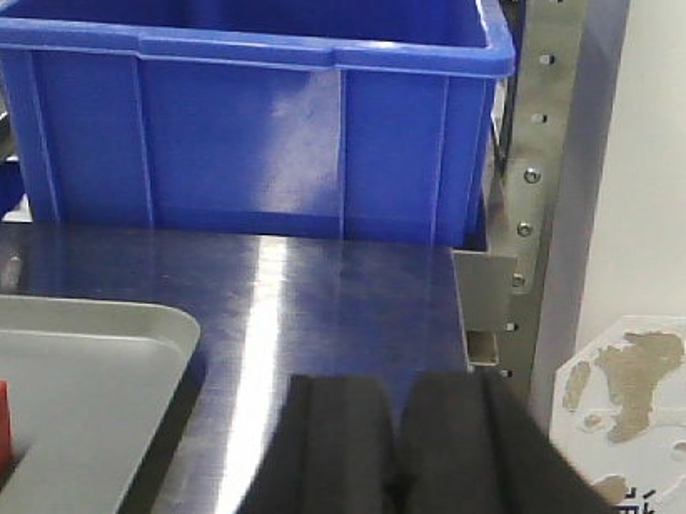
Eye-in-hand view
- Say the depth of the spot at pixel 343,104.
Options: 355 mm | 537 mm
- 537 mm
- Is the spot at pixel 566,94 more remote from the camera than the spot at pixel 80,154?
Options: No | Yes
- Yes
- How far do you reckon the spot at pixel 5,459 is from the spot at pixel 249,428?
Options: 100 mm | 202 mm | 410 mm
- 100 mm
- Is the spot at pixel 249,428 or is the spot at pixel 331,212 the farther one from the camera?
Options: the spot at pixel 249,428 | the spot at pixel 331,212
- the spot at pixel 331,212
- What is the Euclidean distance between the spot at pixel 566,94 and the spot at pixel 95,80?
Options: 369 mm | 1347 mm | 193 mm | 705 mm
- 369 mm
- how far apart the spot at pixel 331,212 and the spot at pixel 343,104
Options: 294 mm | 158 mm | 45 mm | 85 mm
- 85 mm
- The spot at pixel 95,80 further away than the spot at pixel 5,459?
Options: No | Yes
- Yes
